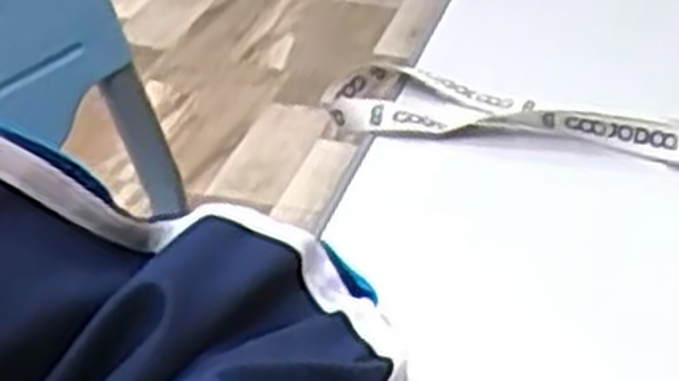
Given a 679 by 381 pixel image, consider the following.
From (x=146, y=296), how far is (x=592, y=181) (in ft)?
0.775

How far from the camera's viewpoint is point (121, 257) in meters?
0.309

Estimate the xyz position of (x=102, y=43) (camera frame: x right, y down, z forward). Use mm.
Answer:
(-144, -89, 748)

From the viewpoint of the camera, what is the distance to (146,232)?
1.022 feet

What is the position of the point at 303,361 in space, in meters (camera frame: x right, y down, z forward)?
(-0.009, 0.041, 0.277)

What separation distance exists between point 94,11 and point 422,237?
1.018ft

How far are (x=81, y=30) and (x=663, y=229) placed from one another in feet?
1.338

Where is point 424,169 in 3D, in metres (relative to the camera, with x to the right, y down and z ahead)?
(0.036, -0.009, 0.494)

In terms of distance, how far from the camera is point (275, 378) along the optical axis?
0.265 m

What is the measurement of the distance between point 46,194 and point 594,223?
0.854ft

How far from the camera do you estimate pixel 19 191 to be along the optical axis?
0.295 m

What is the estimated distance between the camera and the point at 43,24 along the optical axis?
2.400ft

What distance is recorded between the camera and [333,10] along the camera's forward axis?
1932 mm

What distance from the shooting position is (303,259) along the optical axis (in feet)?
1.036

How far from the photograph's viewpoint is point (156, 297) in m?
0.284

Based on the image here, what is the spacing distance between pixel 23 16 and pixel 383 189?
1.036 ft

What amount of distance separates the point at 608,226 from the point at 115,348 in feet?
0.871

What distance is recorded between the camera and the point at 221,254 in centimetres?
30.7
